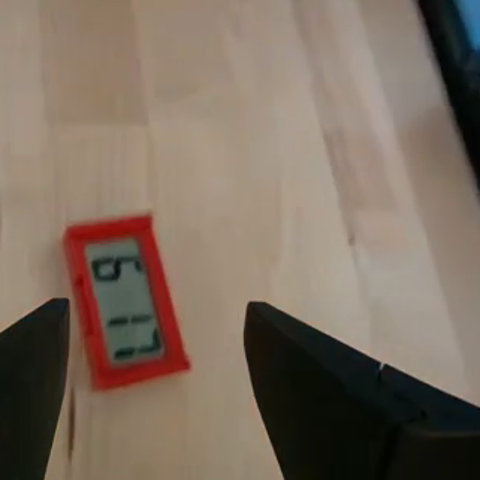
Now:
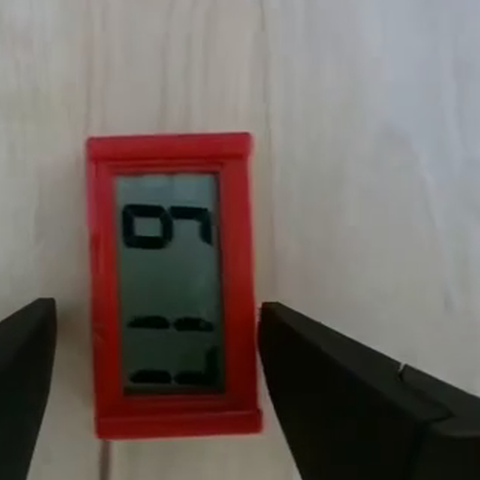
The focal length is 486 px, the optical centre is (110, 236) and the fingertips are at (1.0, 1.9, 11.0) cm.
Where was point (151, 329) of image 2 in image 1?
[120, 325]
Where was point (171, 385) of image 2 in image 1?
[135, 354]
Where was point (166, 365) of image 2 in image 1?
[132, 343]
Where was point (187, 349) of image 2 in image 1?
[142, 333]
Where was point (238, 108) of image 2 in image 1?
[141, 203]
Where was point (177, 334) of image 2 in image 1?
[133, 325]
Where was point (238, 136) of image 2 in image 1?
[145, 217]
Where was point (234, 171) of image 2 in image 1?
[146, 235]
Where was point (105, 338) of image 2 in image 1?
[95, 335]
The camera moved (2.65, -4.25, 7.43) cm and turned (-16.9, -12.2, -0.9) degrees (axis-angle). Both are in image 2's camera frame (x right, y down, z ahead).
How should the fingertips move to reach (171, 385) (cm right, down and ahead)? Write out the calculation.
In image 1: (135, 354)
Lens distortion: small
Without the rotation = (135, 354) rotated by (16.9, 12.2, 0.9) degrees = (239, 211)
Disparity in y = 211 - 385 = -174 px
Pixels from centre = 211 - 236 = -25 px
Depth = (focal length * move down - pixels from centre * move ahead) / disparity = (486 * (-4.25) - (-25) * 7.43) / (-174) = (-2065.5 - (-185.75)) / (-174) = -1879.75 / (-174) = 10.8 cm
Right of the camera = (x - centre x) * depth / focal length = (171 - 110) * 10.8 / 486 = 1.4 cm
Down from the camera = (y - centre y) * depth / focal length = (385 - 236) * 10.8 / 486 = 3.3 cm
Offset = (right, down, depth) - fingertips = (1.4, 3.3, 10.8) - (1.0, 1.9, 11.0) = (0.4, 1.4, -0.2) cm
Would closing now pinch that exact spot? maybe
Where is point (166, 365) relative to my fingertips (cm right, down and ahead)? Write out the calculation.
In image 1: (132, 343)
Lens distortion: small
Without the rotation = (132, 343) rotated by (16.9, 12.2, 0.9) degrees = (237, 200)
Disparity in y = 200 - 365 = -165 px
Pixels from centre = 200 - 236 = -36 px
Depth = (focal length * move down - pixels from centre * move ahead) / disparity = (486 * (-4.25) - (-36) * 7.43) / (-165) = (-2065.5 - (-267.48)) / (-165) = -1798.02 / (-165) = 10.9 cm
Right of the camera = (x - centre x) * depth / focal length = (166 - 110) * 10.9 / 486 = 1.3 cm
Down from the camera = (y - centre y) * depth / focal length = (365 - 236) * 10.9 / 486 = 2.9 cm
Offset = (right, down, depth) - fingertips = (1.3, 2.9, 10.9) - (1.0, 1.9, 11.0) = (0.3, 1.0, -0.1) cm
Would closing now pinch that exact spot? yes
